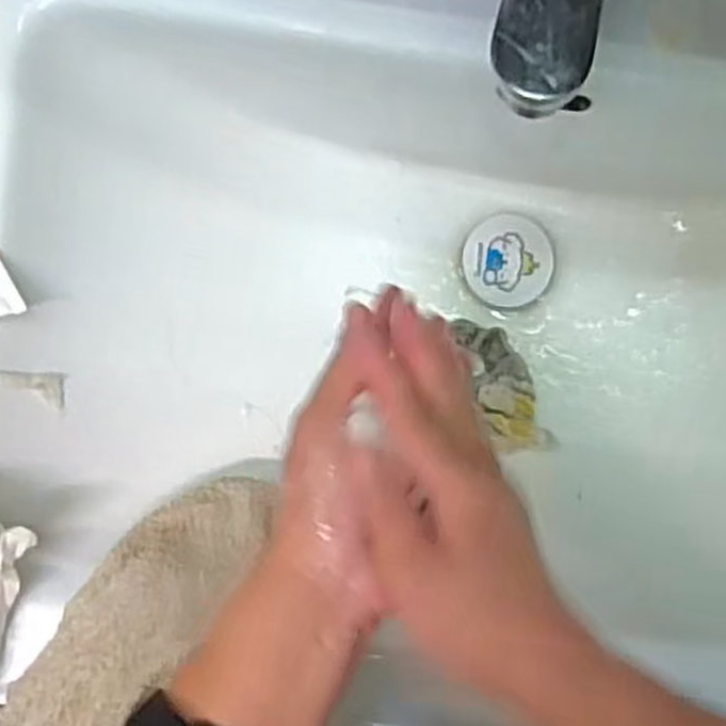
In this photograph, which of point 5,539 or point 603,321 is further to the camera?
point 603,321

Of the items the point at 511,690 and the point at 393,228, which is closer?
the point at 511,690

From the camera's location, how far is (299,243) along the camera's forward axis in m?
0.61

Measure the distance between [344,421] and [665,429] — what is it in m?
0.32

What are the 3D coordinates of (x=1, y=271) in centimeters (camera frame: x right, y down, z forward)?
(-18.4, -4.3, 48.9)

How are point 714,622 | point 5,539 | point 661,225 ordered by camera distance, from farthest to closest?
1. point 661,225
2. point 714,622
3. point 5,539

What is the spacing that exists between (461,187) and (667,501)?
26.6cm

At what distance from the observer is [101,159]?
20.85 inches

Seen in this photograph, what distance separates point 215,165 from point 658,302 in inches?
12.17

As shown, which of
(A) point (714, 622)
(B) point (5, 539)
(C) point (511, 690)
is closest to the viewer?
(C) point (511, 690)

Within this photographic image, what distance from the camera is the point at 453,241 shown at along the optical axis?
0.63m

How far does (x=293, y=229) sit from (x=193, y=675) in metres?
0.34

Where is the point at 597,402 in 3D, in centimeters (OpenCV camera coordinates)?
(17.0, 2.9, 60.2)

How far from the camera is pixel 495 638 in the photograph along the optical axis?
1.053 feet

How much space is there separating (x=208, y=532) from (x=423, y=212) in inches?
10.67

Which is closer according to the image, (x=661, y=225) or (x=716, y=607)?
(x=716, y=607)

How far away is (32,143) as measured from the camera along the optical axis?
0.50 m

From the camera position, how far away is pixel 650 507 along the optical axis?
22.91 inches

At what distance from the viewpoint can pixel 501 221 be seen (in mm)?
603

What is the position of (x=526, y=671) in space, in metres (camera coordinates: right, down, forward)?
(0.064, 0.121, 0.316)

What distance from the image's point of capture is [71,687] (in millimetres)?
453

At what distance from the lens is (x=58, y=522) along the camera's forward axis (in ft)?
1.67

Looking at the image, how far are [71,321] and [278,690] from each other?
0.920 feet
